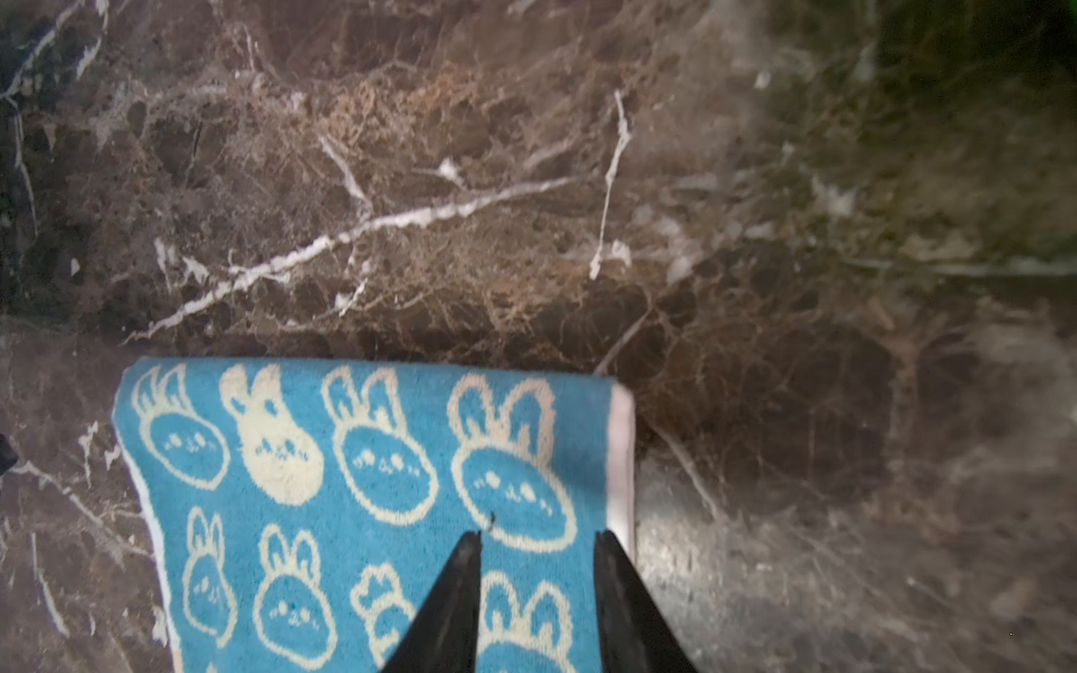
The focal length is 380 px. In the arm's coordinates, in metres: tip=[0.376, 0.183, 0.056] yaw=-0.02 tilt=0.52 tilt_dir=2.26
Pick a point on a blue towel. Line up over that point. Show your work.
Blue towel: at (316, 475)
Going straight down, the gripper lands at: (564, 491)
Gap right in the image: about -0.116 m
Gap up in the image: about -0.014 m (measured parallel to the ground, though from here the point appears above the landing spot)
Image right, in the arm's axes = (cos(yaw), sin(yaw)) = (cos(-0.02), sin(-0.02)) = (1.000, -0.020)
Image up, in the arm's axes = (-sin(yaw), cos(yaw)) = (0.020, 1.000)
Move = gap right * image right + gap up * image up = -0.116 * (1.000, -0.020) + (-0.014) * (0.020, 1.000) = (-0.116, -0.012) m
Goal = tip + move = (0.376, 0.183) + (-0.116, -0.012) = (0.260, 0.171) m
Distance to move = sqrt((-0.116)^2 + (-0.012)^2) = 0.117 m
Already lined up (within 0.02 m)? 0.117 >= 0.02, so no
